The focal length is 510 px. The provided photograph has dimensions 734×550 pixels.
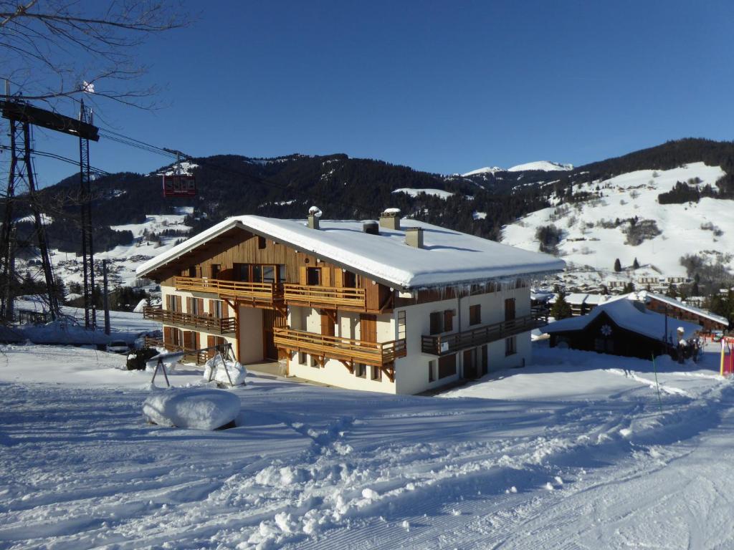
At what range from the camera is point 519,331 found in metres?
24.6

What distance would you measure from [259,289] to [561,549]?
18387mm

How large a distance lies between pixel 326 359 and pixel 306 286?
322cm

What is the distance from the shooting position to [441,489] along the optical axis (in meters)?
7.14

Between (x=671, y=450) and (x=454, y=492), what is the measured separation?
5.96 m

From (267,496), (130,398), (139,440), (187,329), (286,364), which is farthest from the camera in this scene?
(187,329)

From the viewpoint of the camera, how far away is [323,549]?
5.43 metres

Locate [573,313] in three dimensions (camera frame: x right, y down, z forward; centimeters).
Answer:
(2137, 398, 5300)

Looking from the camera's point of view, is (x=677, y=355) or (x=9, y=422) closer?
(x=9, y=422)

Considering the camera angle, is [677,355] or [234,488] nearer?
[234,488]

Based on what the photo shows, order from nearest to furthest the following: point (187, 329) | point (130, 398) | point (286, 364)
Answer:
point (130, 398) → point (286, 364) → point (187, 329)

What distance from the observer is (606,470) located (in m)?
8.70

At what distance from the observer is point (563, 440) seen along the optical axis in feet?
32.8

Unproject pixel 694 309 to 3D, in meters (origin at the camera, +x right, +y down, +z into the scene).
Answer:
(26.28, 2.79, 40.97)

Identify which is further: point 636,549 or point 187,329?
point 187,329

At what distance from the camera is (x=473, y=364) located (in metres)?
22.9

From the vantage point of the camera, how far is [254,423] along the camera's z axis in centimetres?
977

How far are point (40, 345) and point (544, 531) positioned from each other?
1132 inches

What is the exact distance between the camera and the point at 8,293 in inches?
305

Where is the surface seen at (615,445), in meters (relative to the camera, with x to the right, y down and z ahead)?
(4.95, 3.40, 10.20)

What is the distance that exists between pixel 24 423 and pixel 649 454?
1166 cm

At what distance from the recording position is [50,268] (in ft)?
29.7

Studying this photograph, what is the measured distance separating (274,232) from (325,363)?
235 inches
